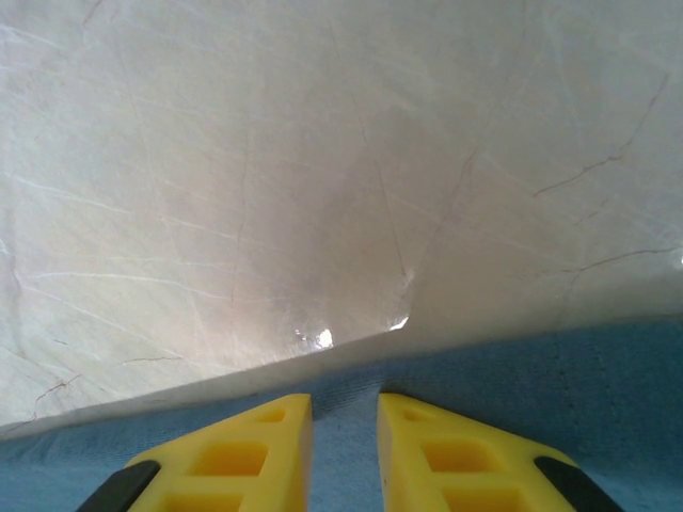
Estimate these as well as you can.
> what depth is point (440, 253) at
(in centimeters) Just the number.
7.7
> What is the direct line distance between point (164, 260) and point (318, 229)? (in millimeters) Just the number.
42
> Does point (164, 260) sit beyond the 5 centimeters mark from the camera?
Yep.
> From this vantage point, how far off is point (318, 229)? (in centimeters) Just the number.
8.2
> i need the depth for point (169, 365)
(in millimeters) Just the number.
120
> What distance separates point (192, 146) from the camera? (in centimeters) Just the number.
8.2
